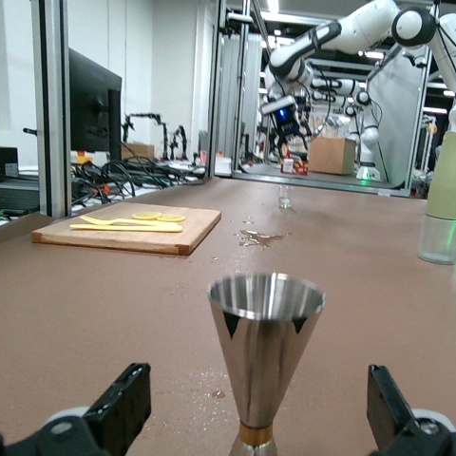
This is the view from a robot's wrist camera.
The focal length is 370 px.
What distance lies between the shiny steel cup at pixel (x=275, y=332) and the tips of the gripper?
About 40 mm
